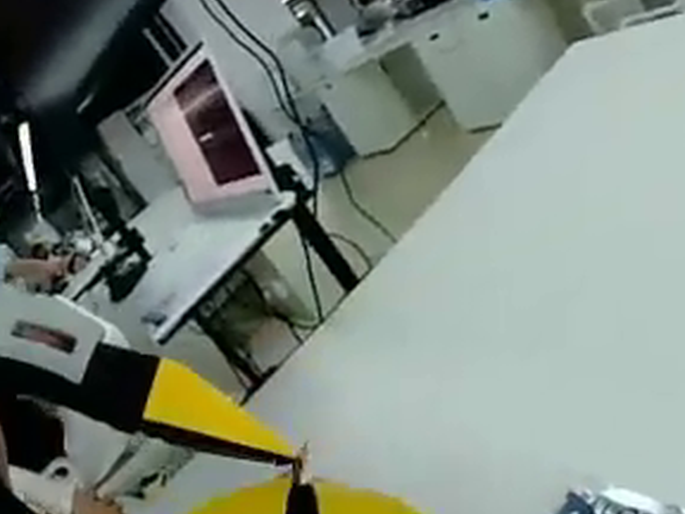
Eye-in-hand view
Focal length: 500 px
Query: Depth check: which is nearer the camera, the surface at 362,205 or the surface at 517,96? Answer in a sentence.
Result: Between the surface at 362,205 and the surface at 517,96, the one more in the foreground is the surface at 517,96.
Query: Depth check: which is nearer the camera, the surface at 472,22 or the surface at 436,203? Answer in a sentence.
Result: Between the surface at 472,22 and the surface at 436,203, the one more in the foreground is the surface at 436,203.
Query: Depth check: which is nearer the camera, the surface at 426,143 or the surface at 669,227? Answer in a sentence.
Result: Between the surface at 426,143 and the surface at 669,227, the one more in the foreground is the surface at 669,227.
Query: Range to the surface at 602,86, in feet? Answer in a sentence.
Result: The camera's distance to the surface at 602,86 comes out to 2.3 feet.
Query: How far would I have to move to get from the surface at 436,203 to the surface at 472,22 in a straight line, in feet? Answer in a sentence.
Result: Going straight from the surface at 436,203 to the surface at 472,22 covers 7.1 feet.
